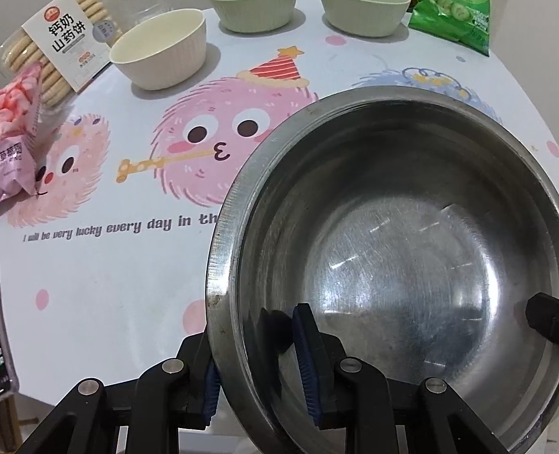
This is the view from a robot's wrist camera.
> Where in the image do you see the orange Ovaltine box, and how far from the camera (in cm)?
Not found.
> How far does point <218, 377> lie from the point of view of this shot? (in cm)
8.1
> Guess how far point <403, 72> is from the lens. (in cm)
25.7
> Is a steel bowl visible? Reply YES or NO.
YES.
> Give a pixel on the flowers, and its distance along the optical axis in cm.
Not in this picture.
